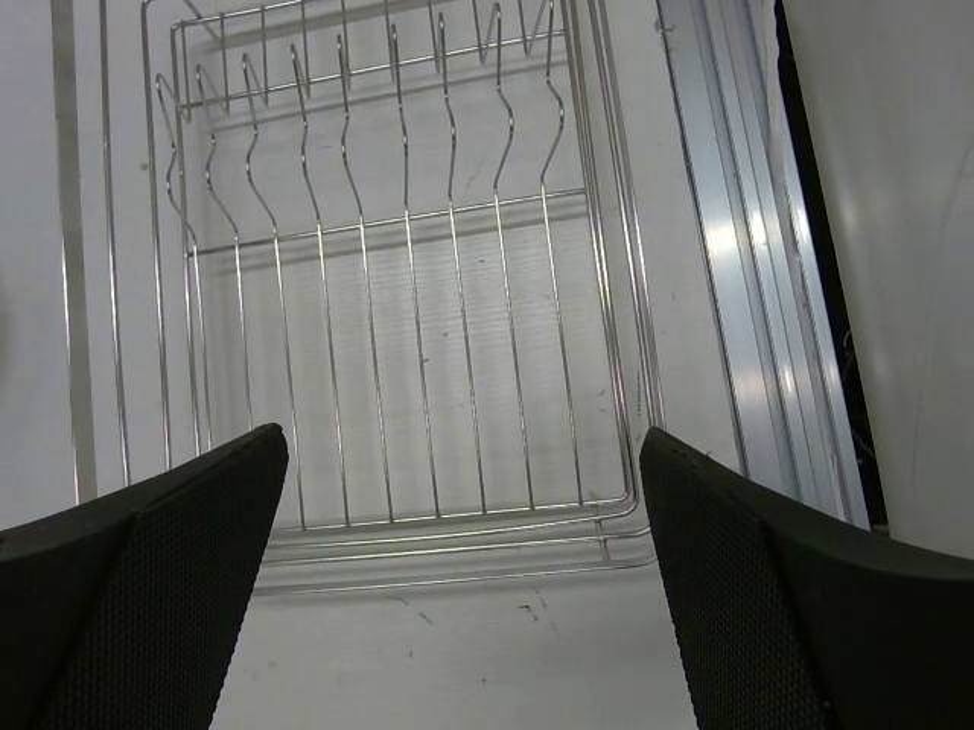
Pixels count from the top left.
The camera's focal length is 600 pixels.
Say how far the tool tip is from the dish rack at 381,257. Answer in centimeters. 29
